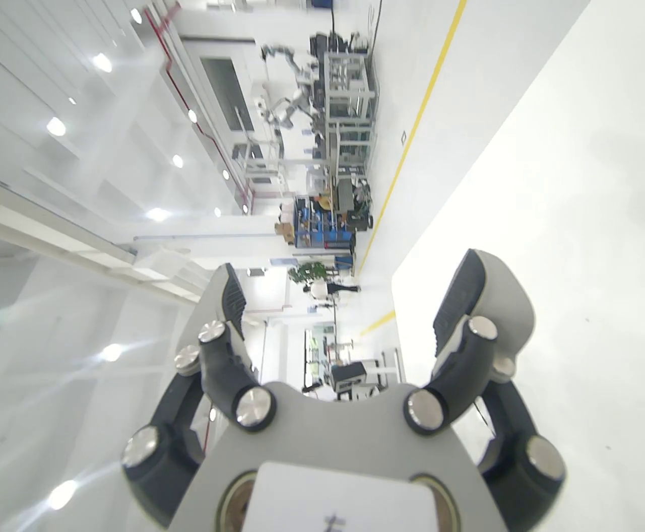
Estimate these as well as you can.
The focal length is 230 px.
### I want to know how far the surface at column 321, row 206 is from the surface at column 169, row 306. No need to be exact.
Roughly 4.6 metres.

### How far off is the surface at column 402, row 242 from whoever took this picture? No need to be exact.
Roughly 2.6 metres.

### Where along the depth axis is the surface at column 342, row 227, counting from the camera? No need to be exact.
Roughly 5.3 metres.

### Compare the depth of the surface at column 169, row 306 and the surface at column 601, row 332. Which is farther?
The surface at column 169, row 306.

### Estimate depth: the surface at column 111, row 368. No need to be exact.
Roughly 4.1 metres.

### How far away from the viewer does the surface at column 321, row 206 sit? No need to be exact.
Roughly 5.4 metres.

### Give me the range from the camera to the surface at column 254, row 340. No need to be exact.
Roughly 7.2 metres.

